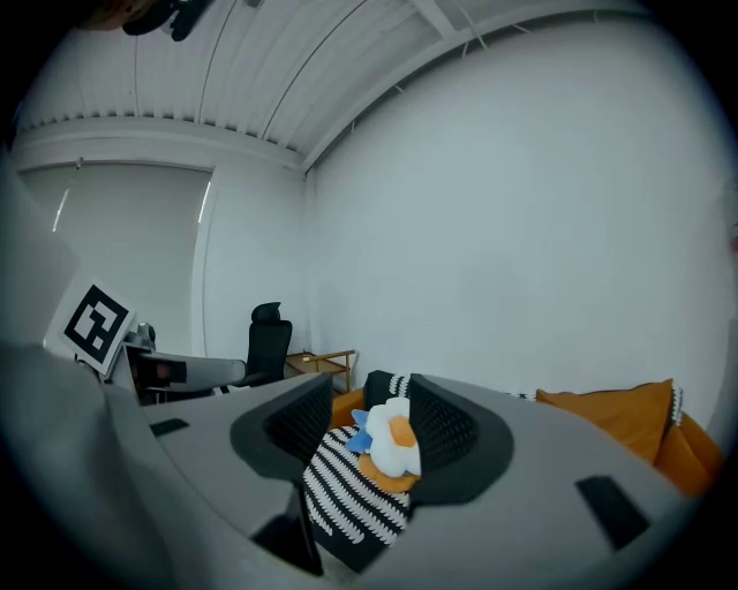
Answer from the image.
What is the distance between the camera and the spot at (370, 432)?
It's about 19.2 in away.

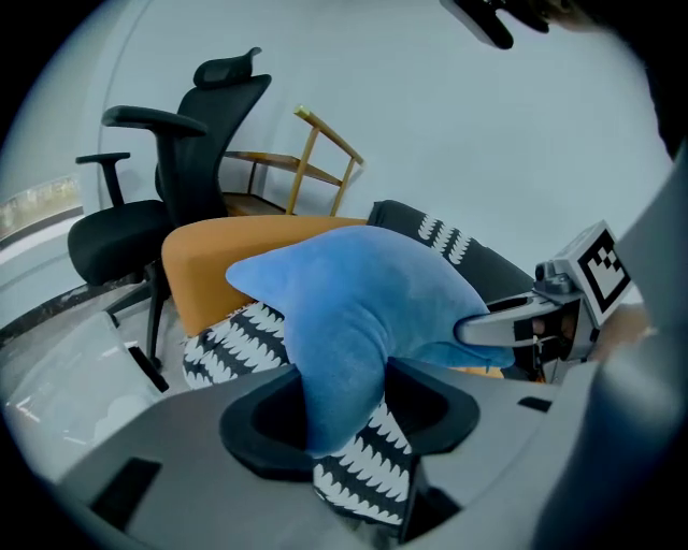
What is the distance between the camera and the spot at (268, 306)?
It's about 11.4 in away.

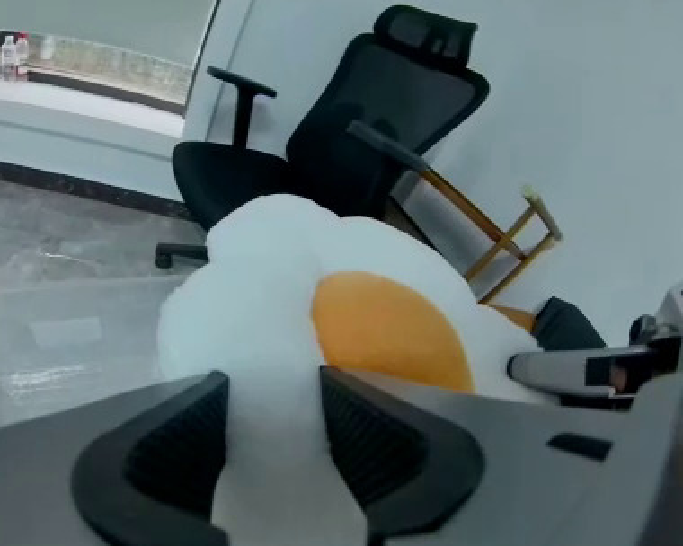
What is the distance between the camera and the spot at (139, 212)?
It's about 35.6 in away.

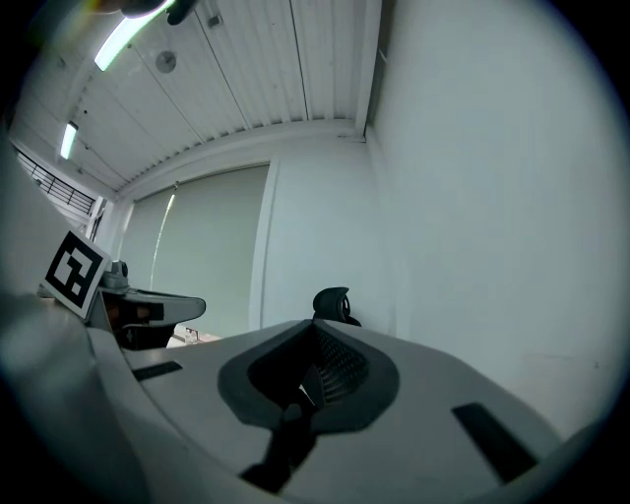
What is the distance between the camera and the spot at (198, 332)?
It's about 50.6 in away.

